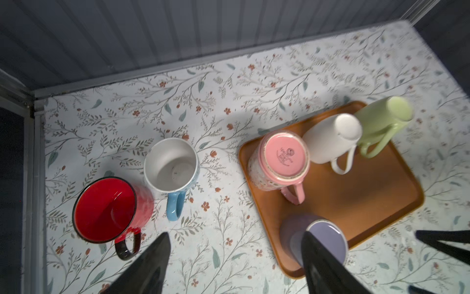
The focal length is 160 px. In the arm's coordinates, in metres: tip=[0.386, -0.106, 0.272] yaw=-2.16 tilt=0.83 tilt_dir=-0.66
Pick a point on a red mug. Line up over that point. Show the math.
Red mug: at (107, 208)
Where the gripper would land: (225, 220)
Gap right in the image ≈ -0.218 m
Gap up in the image ≈ 0.020 m
Image right, in the arm's axes = (cos(yaw), sin(yaw)) = (cos(-2.16), sin(-2.16)) = (-0.556, -0.831)
Image up, in the arm's axes = (-sin(yaw), cos(yaw)) = (0.831, -0.556)
Move = gap right × image right + gap up × image up = -0.218 × (-0.556, -0.831) + 0.020 × (0.831, -0.556) = (0.138, 0.170) m
Goal = tip + move = (0.386, -0.106) + (0.138, 0.170) = (0.524, 0.064) m
Distance to move = √(0.138² + 0.170²) = 0.219 m
Lined up to begin with (within 0.02 m)? 0.219 ≥ 0.02, so no
